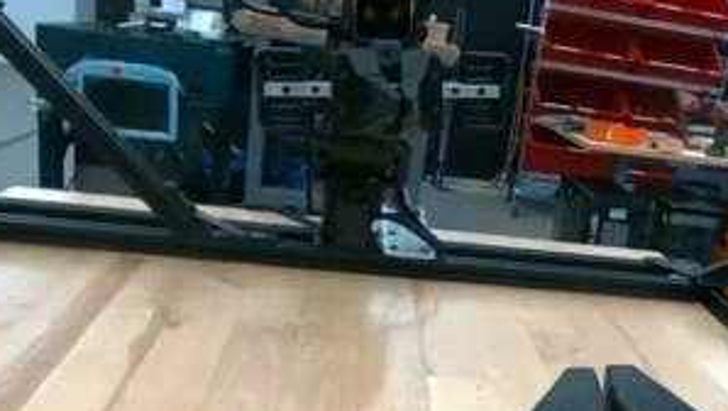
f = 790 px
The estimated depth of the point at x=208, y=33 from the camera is 2.7 m.
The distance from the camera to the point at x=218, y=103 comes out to 2.7 m.
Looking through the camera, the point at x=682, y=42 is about 3.5 m away.
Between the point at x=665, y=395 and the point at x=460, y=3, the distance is 4.0 m.
